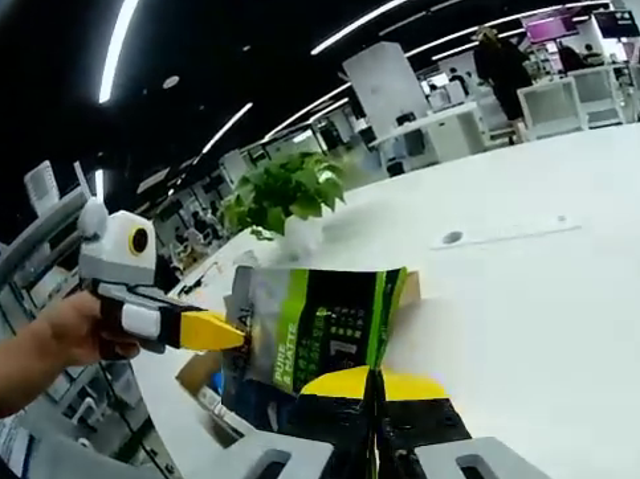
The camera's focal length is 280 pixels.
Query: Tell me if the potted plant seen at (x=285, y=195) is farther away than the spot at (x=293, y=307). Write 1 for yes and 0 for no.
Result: 1
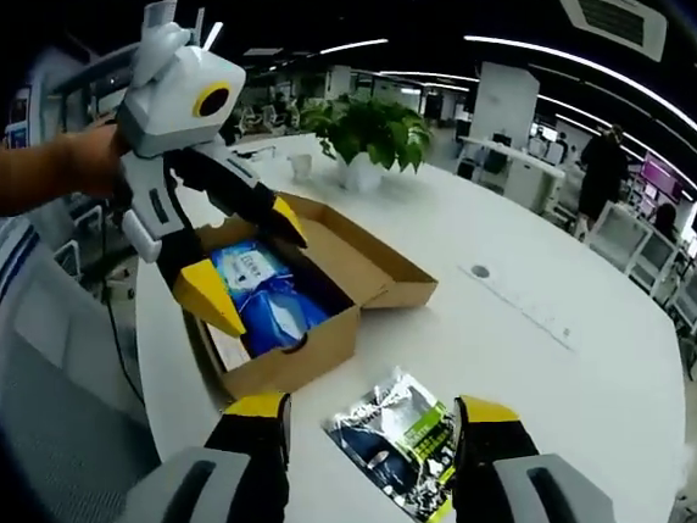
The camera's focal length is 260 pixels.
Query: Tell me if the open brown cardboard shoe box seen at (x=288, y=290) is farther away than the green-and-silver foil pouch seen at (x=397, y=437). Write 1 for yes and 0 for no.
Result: 1
